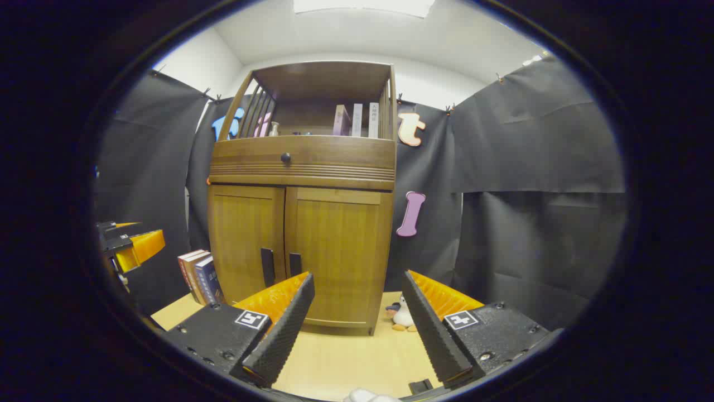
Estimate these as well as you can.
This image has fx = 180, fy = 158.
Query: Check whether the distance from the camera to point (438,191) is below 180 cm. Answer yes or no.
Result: yes
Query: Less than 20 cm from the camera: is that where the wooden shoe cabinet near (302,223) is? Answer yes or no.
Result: no
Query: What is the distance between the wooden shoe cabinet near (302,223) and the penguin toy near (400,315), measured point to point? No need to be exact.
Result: It comes to 53 cm.
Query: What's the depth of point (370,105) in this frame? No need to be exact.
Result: I'd say 68 cm.
